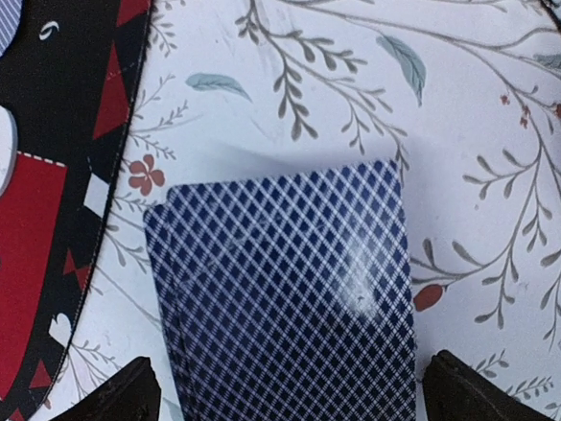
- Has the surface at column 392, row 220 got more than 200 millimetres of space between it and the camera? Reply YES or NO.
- NO
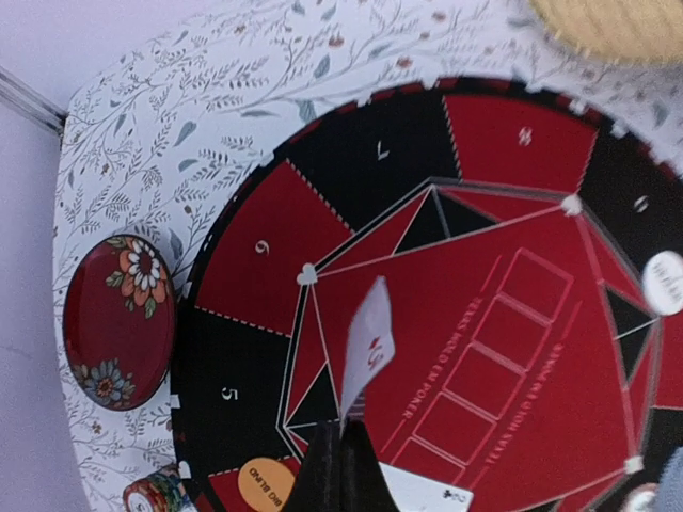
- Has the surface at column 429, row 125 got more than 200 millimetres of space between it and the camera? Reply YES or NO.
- YES
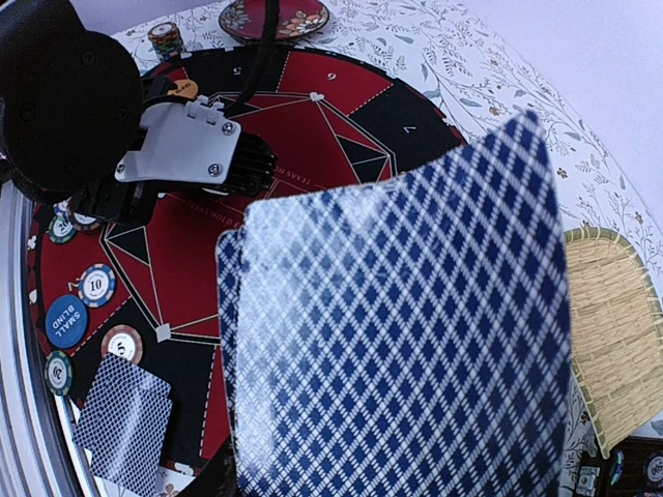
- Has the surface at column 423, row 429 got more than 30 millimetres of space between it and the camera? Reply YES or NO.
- YES
